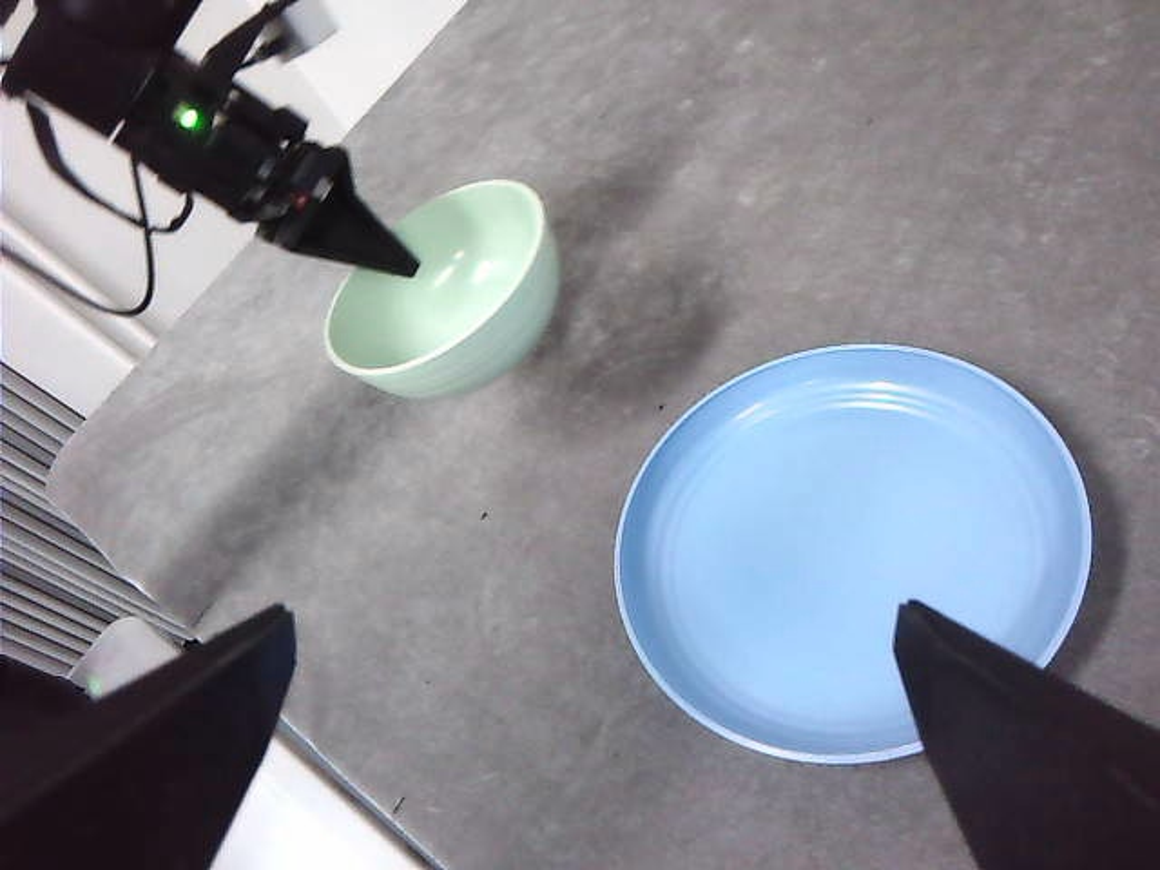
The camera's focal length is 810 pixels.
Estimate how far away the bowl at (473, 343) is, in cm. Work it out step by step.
Actual span ≈ 13.2 cm
Edge pixels: (373, 384), (541, 202)
Span in the image = sqrt((541 - 373)^2 + (384 - 202)^2) = 248 px
Distance = focal length * actual span / span in the image = 810 * 13.2 / 248 = 43.1 cm
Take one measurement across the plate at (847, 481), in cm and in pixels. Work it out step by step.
Actual span ≈ 19.5 cm
Edge pixels: (654, 681), (1042, 416)
Span in the image = sqrt((1042 - 654)^2 + (681 - 416)^2) = 470 px
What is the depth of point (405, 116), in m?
0.823
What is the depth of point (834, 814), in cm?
31.5
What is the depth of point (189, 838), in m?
0.097
